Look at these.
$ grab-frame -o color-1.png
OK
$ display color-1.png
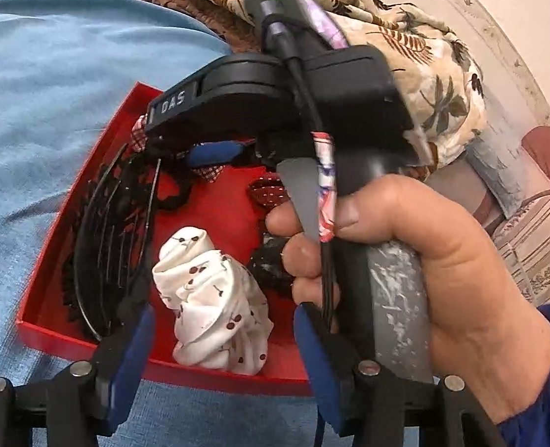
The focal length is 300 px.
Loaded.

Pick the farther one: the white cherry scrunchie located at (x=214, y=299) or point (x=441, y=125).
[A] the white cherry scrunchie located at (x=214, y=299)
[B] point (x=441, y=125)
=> B
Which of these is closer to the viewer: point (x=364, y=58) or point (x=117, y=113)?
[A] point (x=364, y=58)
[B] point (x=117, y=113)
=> A
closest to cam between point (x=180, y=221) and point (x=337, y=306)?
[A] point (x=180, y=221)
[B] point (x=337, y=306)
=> B
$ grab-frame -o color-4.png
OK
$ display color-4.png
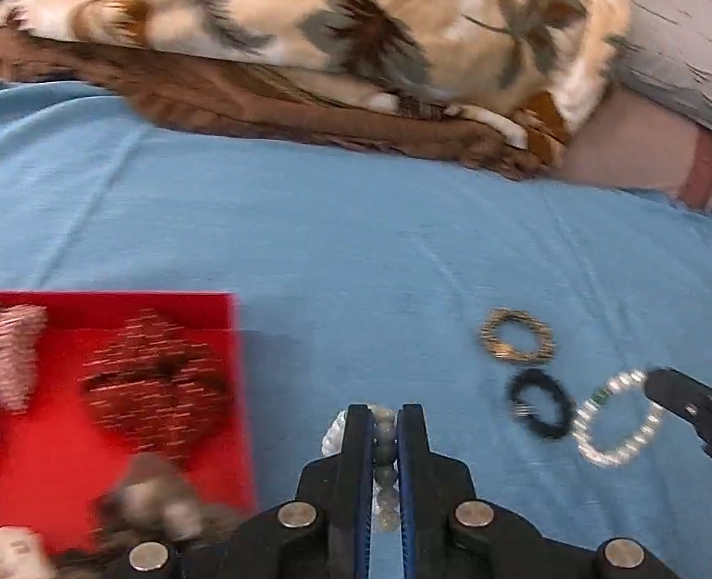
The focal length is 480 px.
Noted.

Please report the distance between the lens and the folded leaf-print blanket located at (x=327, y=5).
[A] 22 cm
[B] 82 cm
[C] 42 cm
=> C
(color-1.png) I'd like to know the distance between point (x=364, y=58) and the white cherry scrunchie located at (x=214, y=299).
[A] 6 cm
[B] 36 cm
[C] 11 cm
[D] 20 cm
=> C
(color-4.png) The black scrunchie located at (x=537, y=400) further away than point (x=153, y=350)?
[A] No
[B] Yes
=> B
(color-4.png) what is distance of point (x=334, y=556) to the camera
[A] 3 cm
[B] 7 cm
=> B
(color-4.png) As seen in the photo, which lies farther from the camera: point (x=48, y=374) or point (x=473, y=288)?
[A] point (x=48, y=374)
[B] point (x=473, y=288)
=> B
